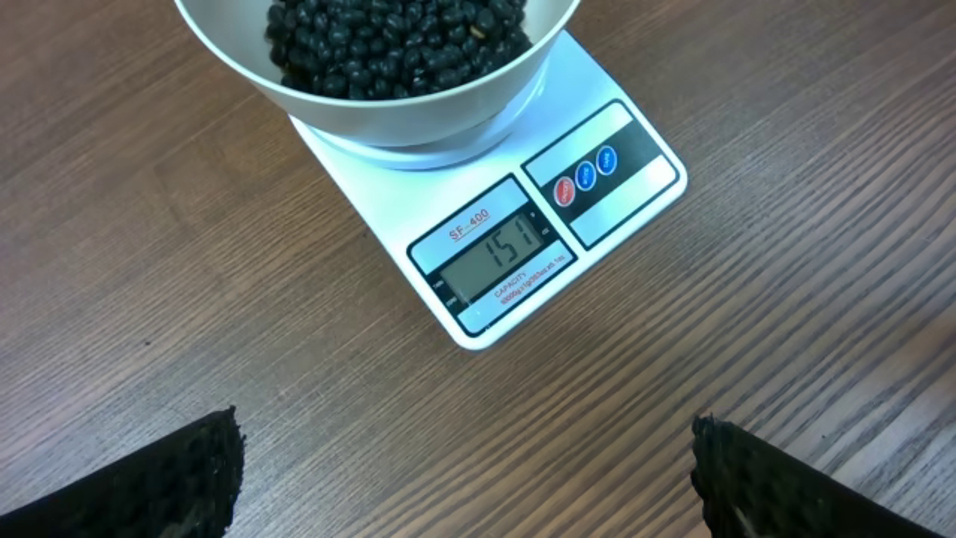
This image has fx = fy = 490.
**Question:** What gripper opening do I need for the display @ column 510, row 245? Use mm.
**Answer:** About 20 millimeters.

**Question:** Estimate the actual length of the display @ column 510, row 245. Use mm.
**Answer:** 51 millimeters or so.

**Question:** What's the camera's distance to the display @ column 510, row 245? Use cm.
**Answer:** Its depth is about 24.2 centimeters.

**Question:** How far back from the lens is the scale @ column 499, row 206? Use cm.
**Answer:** The depth is 24.4 centimeters.

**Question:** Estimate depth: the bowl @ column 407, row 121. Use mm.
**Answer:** Somewhere near 181 millimeters.

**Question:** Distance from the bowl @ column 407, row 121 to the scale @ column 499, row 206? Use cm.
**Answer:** About 7.7 centimeters, straight-line.

